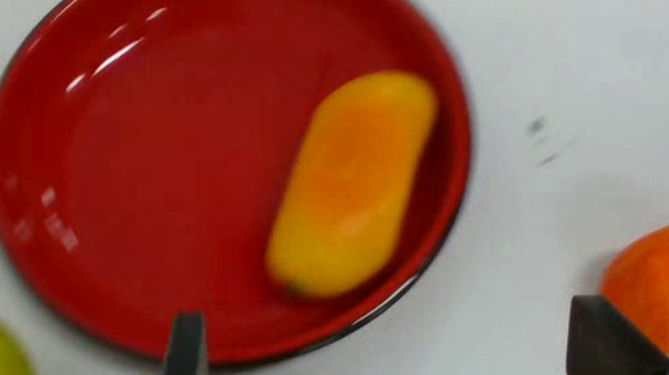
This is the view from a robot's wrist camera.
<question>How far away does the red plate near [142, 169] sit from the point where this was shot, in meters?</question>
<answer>0.435 m.</answer>
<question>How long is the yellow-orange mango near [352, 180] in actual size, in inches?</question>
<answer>4.6 in.</answer>
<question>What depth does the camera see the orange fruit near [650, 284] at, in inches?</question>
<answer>13.7 in.</answer>
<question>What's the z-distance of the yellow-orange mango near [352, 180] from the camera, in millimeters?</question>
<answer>367 mm.</answer>
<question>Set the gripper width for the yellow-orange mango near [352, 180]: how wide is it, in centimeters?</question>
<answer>5.4 cm.</answer>
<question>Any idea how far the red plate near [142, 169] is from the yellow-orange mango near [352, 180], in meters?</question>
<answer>0.124 m.</answer>
